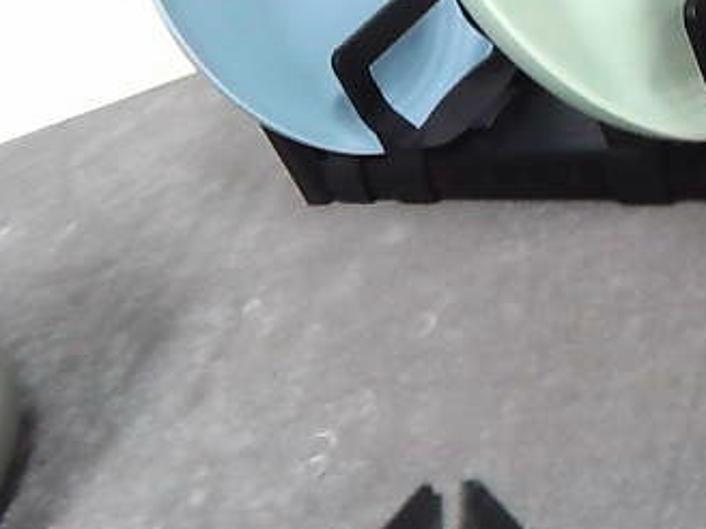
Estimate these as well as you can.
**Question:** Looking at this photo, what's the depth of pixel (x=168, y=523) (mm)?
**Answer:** 354 mm

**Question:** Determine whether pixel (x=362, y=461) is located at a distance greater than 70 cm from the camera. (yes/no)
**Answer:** no

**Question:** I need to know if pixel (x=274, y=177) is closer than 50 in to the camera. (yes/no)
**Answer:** yes

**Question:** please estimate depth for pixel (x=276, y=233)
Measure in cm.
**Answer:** 50.8 cm

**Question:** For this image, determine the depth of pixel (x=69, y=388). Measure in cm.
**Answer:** 47.7 cm

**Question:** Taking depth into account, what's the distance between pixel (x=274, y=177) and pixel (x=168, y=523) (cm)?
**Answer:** 26.3 cm

